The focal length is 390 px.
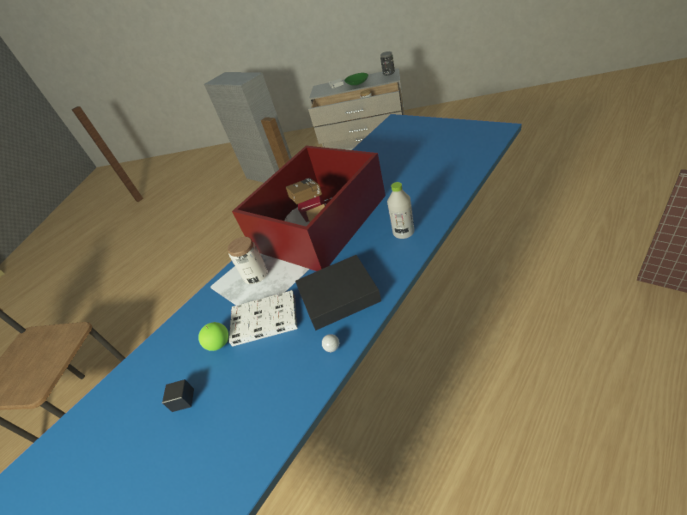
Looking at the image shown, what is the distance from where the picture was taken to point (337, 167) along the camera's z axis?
1.403 m

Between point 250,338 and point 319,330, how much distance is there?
7.27 inches

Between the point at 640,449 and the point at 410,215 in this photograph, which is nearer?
the point at 410,215

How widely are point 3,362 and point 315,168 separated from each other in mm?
1768

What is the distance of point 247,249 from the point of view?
1.122 m

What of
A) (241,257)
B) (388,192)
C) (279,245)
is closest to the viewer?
(241,257)

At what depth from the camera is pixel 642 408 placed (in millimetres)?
1541

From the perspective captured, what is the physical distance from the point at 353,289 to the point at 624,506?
48.86 inches

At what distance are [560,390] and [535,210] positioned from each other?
4.004ft

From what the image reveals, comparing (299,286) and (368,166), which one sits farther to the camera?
(368,166)

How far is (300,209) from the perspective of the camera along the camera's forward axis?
1268 millimetres

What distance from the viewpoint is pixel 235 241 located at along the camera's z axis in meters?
1.156

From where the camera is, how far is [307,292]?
3.483ft

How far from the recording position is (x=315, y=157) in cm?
142.7

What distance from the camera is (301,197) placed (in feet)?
4.082

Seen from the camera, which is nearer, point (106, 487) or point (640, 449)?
point (106, 487)

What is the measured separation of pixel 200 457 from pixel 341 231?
690 mm

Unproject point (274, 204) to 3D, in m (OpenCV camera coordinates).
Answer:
(-0.237, -0.181, 1.346)

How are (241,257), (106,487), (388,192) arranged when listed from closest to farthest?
1. (106,487)
2. (241,257)
3. (388,192)

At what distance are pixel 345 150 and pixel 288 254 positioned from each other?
415mm

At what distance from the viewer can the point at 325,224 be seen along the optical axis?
112.1 centimetres

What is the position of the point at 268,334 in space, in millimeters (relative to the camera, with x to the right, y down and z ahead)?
(-198, 203, 1037)

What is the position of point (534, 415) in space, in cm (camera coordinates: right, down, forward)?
(78.1, 64.8, 160.8)
